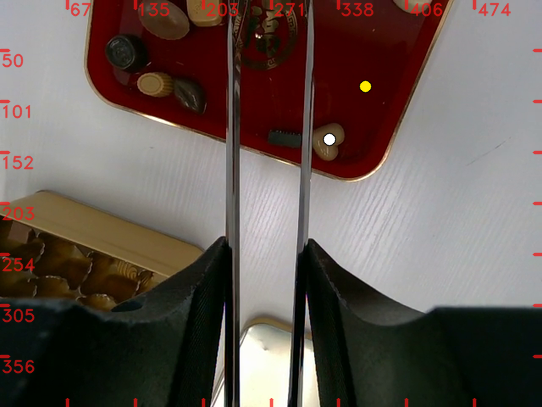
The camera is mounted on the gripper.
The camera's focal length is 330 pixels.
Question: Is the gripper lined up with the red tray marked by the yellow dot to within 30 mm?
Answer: No

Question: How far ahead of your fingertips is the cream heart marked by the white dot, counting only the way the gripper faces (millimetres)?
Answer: Approximately 118 mm

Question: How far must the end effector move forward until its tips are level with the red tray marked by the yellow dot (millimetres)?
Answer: Approximately 146 mm

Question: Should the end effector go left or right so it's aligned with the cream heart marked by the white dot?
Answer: Right

